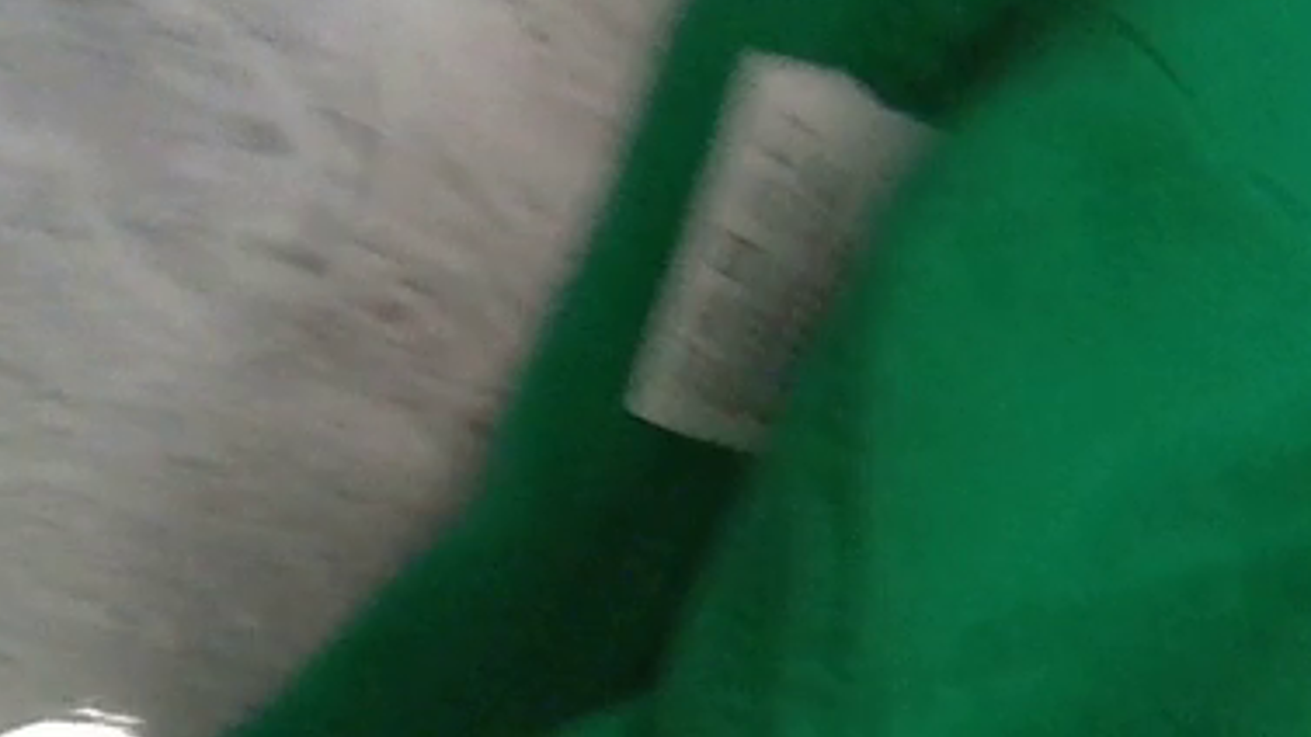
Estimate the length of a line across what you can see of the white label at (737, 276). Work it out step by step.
Physical span ~ 3.1 cm
Opposite edges: (656, 426), (846, 78)
Span in pixels = sqrt((846 - 656)**2 + (426 - 78)**2) = 396 px
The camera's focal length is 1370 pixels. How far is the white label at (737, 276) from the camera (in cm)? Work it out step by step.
Distance from the camera = focal length * physical span / span in pixels = 1370 * 3.1 / 396 = 10.7 cm
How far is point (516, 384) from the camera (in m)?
0.117
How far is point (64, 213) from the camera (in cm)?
10.4
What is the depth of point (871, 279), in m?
0.097
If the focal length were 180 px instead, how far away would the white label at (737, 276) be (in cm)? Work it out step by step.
Distance from the camera = focal length * physical span / span in pixels = 180 * 3.1 / 396 = 1.4 cm
